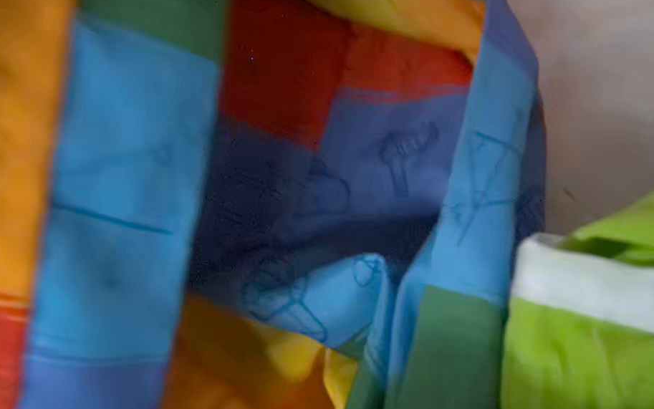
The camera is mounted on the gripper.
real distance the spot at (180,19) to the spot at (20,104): 29 millimetres
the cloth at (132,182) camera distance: 92 millimetres
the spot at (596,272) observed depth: 70 millimetres
